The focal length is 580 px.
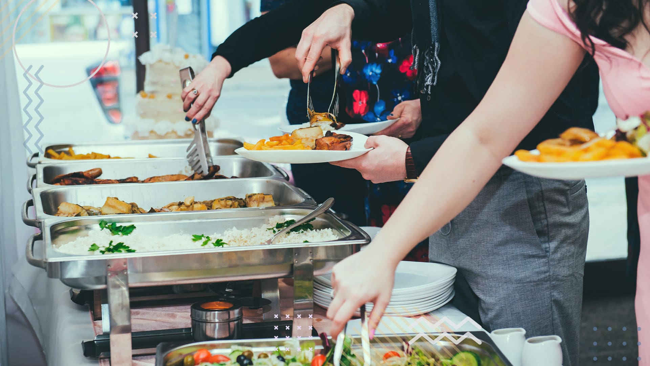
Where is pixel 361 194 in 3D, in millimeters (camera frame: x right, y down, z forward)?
(147, 47, 2305)

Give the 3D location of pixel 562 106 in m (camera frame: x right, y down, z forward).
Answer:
(0.48, -0.15, 1.17)

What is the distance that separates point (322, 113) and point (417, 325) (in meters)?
0.57

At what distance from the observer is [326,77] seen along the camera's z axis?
2246mm

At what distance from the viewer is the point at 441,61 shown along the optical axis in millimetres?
1267

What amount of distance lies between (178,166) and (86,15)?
1.29 m

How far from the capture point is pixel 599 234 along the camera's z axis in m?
3.92

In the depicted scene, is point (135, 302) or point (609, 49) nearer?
point (609, 49)

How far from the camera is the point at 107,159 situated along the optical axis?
7.01ft

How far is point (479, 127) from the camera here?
0.80m

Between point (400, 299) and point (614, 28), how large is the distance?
2.14 feet

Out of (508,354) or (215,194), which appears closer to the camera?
(508,354)

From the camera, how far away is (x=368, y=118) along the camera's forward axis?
2027 mm

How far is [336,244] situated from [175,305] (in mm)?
489

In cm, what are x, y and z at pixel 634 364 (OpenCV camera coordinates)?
(145, 85, 270)

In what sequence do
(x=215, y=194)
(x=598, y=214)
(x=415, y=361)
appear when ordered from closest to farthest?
1. (x=415, y=361)
2. (x=215, y=194)
3. (x=598, y=214)

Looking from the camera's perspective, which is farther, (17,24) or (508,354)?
(17,24)

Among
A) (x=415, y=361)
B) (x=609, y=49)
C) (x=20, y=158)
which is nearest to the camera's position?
(x=609, y=49)

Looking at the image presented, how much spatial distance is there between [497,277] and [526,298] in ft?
0.25

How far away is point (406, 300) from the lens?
119cm

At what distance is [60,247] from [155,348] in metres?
0.29

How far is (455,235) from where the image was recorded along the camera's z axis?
1314 millimetres

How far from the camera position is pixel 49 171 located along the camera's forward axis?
2039 millimetres
